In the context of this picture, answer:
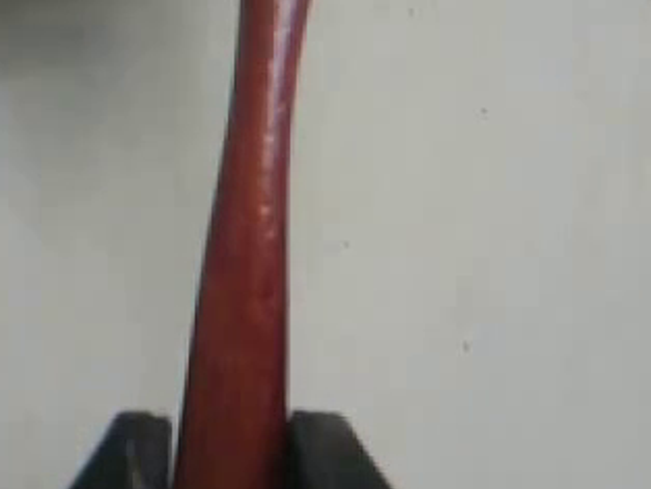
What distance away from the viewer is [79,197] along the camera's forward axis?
0.25 meters

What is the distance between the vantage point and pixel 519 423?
34.1 cm

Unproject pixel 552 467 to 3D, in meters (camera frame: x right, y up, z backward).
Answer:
(0.075, -0.075, -0.355)

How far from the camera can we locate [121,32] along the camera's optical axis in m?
0.24

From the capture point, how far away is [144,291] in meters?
0.27

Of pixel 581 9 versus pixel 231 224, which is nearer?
pixel 231 224

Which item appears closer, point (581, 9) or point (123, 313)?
point (123, 313)

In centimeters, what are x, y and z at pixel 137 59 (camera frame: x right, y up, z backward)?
(-4.5, 4.5, -24.2)

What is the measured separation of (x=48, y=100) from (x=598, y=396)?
0.21 meters

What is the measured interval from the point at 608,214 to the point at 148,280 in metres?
0.15

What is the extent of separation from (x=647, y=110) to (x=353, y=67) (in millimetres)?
100

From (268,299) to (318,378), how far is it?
196mm

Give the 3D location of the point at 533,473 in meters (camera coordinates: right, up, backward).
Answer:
(0.069, -0.076, -0.352)

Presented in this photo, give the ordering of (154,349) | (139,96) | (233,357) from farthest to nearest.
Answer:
1. (154,349)
2. (139,96)
3. (233,357)

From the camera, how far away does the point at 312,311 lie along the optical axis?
290 mm

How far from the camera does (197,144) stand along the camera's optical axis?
0.841ft

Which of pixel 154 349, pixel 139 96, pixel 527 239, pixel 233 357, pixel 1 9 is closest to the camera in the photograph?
pixel 233 357

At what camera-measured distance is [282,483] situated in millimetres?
108

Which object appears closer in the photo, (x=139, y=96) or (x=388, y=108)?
(x=139, y=96)

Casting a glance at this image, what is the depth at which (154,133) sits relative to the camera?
25.1 centimetres

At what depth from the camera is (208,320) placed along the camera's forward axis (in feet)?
0.35

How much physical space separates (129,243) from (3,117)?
0.152 feet

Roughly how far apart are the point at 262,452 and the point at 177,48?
159 millimetres
